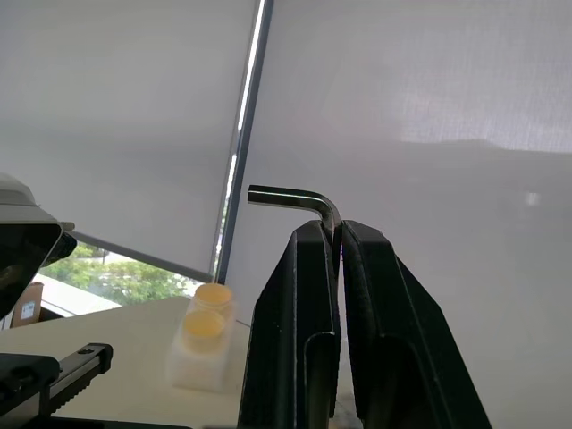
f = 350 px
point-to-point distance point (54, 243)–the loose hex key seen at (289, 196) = 126 millimeters
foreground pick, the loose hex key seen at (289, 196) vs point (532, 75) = the loose hex key seen at (289, 196)
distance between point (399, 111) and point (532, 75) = 200 millimeters
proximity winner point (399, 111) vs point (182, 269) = point (399, 111)
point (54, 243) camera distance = 164 millimeters
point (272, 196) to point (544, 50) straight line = 634 millimeters
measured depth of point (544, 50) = 528 millimeters
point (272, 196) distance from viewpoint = 102 millimeters
